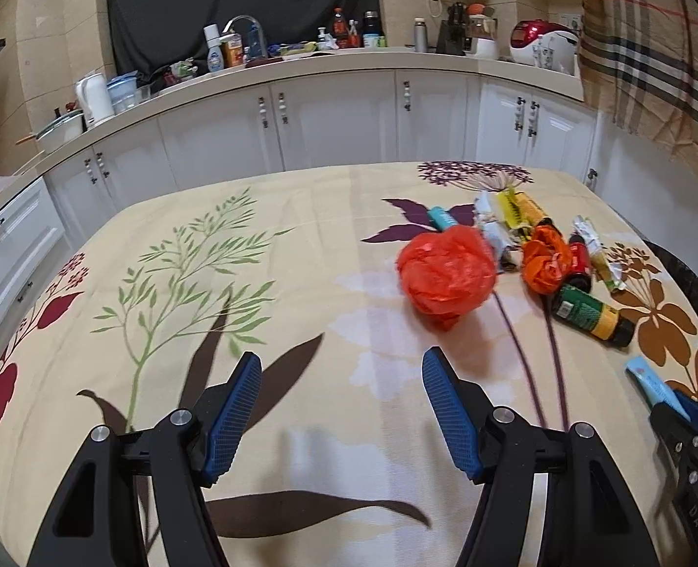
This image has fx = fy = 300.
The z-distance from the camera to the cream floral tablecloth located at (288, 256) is 10 inches.
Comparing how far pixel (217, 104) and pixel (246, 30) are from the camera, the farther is pixel (246, 30).
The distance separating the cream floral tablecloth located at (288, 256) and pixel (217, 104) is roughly 37 inches.
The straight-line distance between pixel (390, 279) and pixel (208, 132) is 40 inches.
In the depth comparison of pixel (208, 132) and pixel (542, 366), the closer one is pixel (542, 366).
